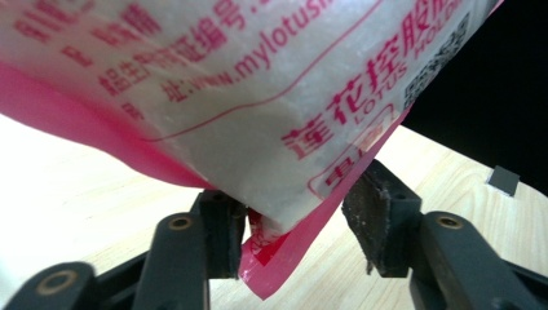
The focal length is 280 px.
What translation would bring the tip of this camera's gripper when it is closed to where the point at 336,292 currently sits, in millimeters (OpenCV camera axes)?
(21, 60, 23)

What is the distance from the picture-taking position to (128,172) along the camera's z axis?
0.581 feet

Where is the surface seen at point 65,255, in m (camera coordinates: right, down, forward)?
(-0.096, 0.046, 0.127)

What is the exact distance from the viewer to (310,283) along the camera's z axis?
0.454 feet

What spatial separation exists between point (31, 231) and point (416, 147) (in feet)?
0.958

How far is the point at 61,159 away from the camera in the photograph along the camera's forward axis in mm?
175

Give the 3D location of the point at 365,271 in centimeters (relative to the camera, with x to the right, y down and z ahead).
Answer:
(4.8, 6.2, 14.9)

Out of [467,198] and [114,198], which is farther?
[467,198]

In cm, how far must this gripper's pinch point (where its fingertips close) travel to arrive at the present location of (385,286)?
8.3

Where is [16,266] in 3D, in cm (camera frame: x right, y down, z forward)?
(-11.1, 4.8, 12.0)

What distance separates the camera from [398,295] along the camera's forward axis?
0.141 m

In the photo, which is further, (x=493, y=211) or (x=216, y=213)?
(x=493, y=211)

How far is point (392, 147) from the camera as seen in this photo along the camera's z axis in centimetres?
26.4

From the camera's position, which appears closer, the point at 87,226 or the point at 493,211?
the point at 87,226

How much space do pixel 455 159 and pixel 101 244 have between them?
0.943 feet

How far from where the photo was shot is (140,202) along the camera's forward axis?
0.160 m

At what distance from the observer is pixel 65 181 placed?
16.2 centimetres

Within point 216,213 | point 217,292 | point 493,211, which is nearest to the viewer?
point 216,213

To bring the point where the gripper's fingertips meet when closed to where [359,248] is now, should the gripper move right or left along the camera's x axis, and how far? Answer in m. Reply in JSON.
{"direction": "right", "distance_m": 0.040}

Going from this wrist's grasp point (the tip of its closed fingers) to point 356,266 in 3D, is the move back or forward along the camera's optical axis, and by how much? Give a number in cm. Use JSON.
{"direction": "forward", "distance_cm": 3.7}

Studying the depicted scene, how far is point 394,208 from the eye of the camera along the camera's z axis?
0.072 meters

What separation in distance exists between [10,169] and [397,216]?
0.206m

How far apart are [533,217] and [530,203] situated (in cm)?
1.9

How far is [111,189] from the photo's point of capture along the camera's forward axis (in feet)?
0.537

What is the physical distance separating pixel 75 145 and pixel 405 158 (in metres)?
0.260

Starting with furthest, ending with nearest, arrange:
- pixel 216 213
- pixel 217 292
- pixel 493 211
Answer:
pixel 493 211, pixel 217 292, pixel 216 213

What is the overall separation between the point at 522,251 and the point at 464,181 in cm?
6.8
